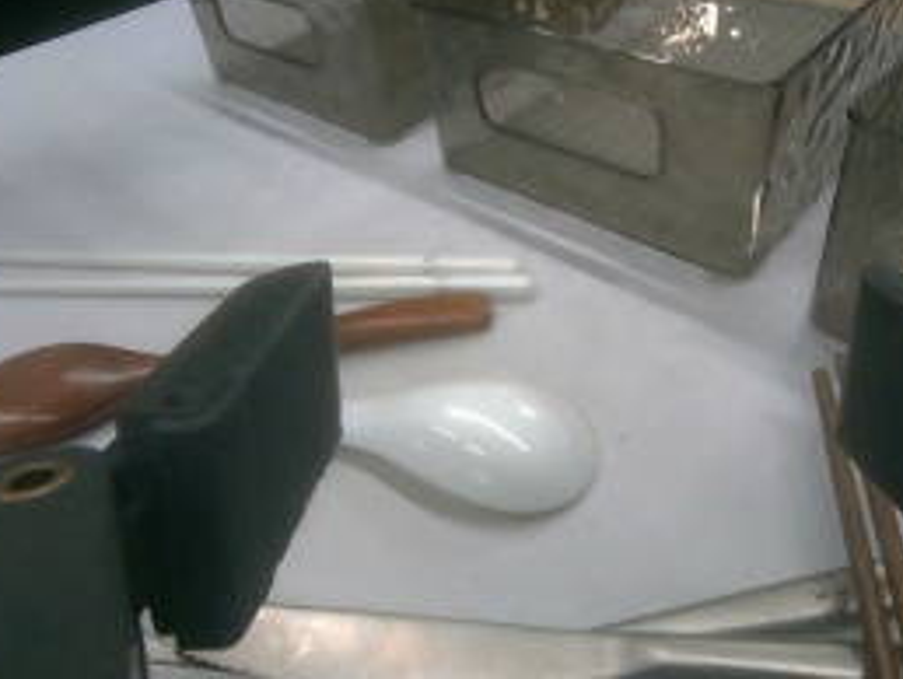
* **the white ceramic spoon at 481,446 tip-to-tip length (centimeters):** 7.0
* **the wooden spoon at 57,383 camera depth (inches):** 9.4
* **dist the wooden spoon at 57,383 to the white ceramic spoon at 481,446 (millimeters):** 138
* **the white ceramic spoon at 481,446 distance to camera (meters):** 0.219
